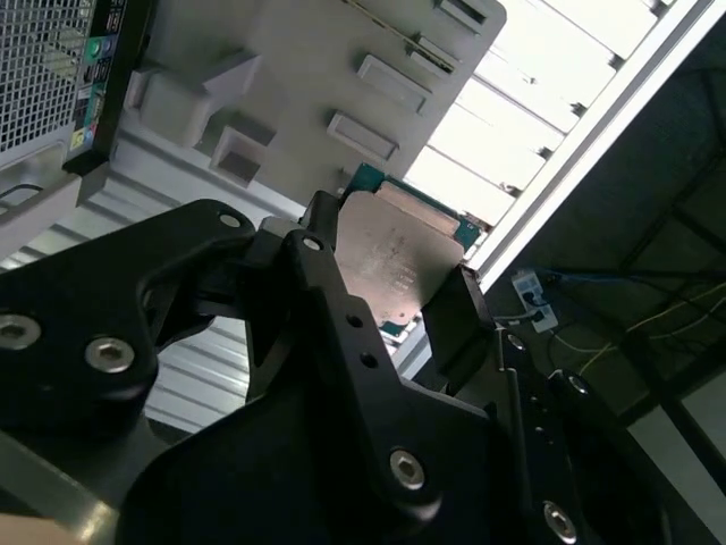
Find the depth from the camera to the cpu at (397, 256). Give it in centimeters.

14.4 centimeters.

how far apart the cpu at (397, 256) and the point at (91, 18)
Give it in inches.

10.6 inches.

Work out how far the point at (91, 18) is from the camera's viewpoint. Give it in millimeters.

276 millimeters.

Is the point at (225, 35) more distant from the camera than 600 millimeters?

No.

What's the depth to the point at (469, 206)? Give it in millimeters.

396 millimeters.

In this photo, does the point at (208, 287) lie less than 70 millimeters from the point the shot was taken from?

No.

